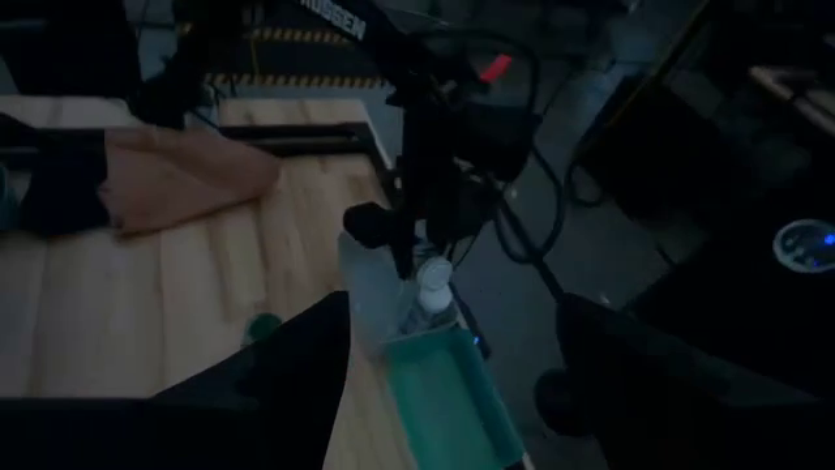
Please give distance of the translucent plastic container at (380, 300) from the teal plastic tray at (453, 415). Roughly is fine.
Between the translucent plastic container at (380, 300) and the teal plastic tray at (453, 415), the distance is 8 inches.
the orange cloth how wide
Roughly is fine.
For the orange cloth, the width is 6 inches.
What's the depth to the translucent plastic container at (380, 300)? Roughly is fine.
The image puts the translucent plastic container at (380, 300) at a depth of 26 inches.
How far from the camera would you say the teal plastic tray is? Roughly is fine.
The image puts the teal plastic tray at a depth of 23 inches.
